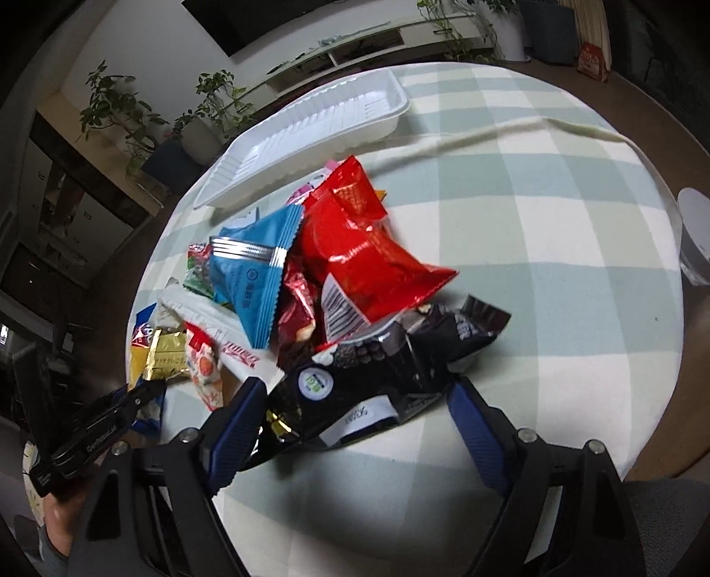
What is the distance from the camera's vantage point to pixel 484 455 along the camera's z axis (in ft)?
0.232

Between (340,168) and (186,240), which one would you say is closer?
(340,168)

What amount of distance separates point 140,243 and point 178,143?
3.915 feet

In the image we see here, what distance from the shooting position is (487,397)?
0.358ft

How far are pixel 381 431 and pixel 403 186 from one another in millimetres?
166

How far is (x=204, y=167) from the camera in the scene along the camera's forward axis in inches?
76.98

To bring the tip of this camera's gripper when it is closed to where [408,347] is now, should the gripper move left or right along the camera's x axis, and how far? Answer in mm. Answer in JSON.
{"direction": "right", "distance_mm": 19}

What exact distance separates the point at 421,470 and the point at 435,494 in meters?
0.014

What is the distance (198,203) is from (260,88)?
5.955 feet

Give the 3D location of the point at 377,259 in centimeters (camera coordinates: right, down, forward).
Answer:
(0.9, -2.1, 11.7)

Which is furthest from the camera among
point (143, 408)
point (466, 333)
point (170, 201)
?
point (170, 201)

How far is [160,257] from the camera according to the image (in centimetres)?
35.0

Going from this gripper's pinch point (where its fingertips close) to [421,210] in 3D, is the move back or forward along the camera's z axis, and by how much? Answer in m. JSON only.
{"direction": "forward", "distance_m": 0.041}

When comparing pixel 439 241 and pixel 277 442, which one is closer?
pixel 277 442

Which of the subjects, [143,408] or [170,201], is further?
[170,201]

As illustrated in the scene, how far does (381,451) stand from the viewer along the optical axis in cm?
11.7

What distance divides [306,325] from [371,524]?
4.07 inches

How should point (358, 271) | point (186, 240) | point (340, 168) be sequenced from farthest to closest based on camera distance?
point (186, 240) → point (340, 168) → point (358, 271)

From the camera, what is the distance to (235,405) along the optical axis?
8.6 centimetres

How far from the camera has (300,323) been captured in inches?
4.96

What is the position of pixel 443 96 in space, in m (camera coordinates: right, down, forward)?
(0.101, -0.244, 0.231)

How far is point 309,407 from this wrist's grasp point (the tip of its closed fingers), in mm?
29

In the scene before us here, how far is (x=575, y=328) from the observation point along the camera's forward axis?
0.332 ft

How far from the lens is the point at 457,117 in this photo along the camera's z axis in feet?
0.665

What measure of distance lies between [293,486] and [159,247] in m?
0.445

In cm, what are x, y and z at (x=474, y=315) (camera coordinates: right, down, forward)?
(4.6, 0.3, 10.0)

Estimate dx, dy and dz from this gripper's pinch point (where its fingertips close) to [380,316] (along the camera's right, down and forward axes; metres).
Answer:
(0.010, -0.033, -0.009)
